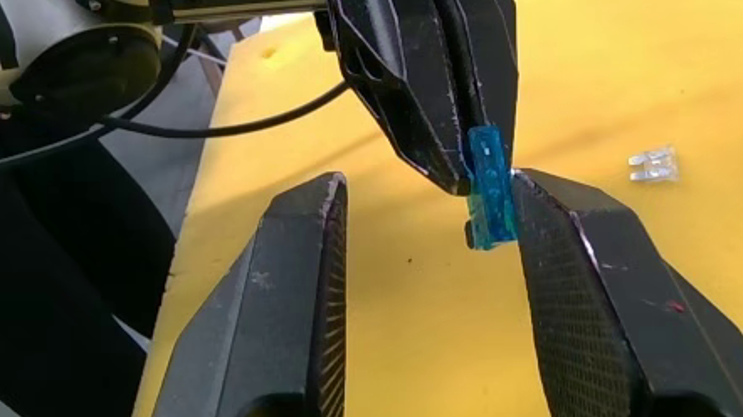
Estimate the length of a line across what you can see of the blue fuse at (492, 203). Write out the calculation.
Real span ~ 1.9 cm
Endpoints: (492, 126), (492, 248)
Span in the image = 248 - 126 = 122 px
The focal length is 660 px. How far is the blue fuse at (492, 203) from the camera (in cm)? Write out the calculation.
Distance = focal length * real span / span in the image = 660 * 1.9 / 122 = 10.3 cm
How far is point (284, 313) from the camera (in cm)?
6.5
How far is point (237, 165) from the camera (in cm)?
40.5
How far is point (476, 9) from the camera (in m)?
0.128
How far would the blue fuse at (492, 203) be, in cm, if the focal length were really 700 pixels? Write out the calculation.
Distance = focal length * real span / span in the image = 700 * 1.9 / 122 = 10.9 cm
